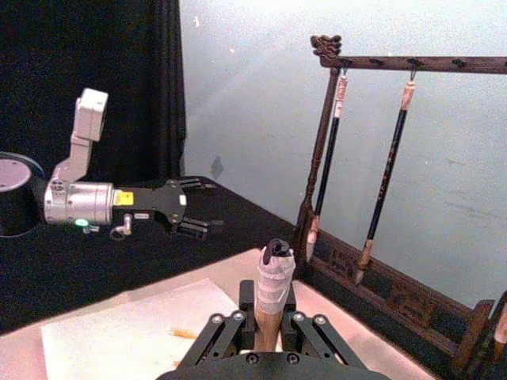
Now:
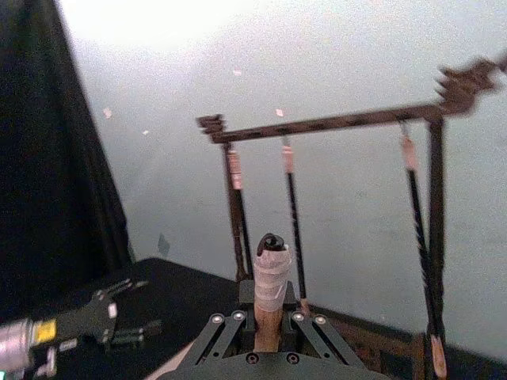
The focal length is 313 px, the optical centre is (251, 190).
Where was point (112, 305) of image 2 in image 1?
[182, 195]
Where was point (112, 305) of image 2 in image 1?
[183, 196]
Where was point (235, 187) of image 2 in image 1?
[334, 114]
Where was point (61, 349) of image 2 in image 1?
[136, 217]
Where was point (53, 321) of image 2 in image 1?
[131, 192]
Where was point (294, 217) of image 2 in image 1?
[391, 156]
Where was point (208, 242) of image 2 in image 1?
[264, 174]
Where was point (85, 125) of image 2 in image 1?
[171, 29]
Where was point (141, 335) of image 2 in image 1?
[205, 228]
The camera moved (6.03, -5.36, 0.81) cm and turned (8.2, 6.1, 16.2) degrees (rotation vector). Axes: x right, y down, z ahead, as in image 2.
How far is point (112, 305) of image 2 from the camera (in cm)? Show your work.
Same point in image 1: (183, 196)
Lens distortion: small
Corrected for the turn = (183, 196) rotated by (-8.2, -6.1, -16.2) degrees = (157, 266)
Disparity in x = 157 - 112 = 45 px
Pixels from centre = 157 - 251 = -94 px
Depth = (focal length * move right - pixels from centre * move ahead) / disparity = (313 * 6.03 - (-94) * 0.81) / 45 = (1887.39 - (-76.14)) / 45 = 1963.53 / 45 = 43.6 cm
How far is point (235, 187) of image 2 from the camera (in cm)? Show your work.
Same point in image 1: (334, 114)
Lens distortion: small
Corrected for the turn = (334, 114) rotated by (-8.2, -6.1, -16.2) degrees = (281, 146)
Disparity in x = 281 - 235 = 46 px
Pixels from centre = 281 - 251 = 30 px
Depth = (focal length * move right - pixels from centre * move ahead) / disparity = (313 * 6.03 - 30 * 0.81) / 46 = (1887.39 - 24.3) / 46 = 1863.09 / 46 = 40.5 cm
